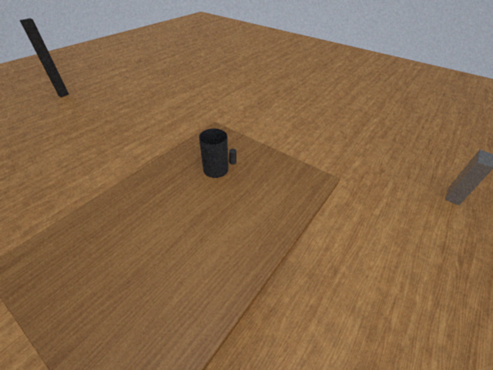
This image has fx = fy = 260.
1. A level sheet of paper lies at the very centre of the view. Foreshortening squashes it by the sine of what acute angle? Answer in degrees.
45 deg
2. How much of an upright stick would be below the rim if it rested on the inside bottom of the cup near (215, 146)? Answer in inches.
5.6 in
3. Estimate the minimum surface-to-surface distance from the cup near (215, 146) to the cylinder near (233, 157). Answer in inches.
0.5 in
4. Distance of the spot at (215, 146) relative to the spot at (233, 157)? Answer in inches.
5.4 in
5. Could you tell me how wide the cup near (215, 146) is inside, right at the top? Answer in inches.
3.6 in
